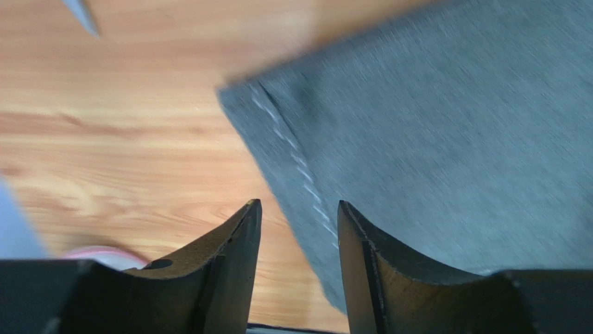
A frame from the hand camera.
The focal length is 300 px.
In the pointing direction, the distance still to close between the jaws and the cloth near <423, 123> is 8 cm.
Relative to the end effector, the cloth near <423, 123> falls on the right.
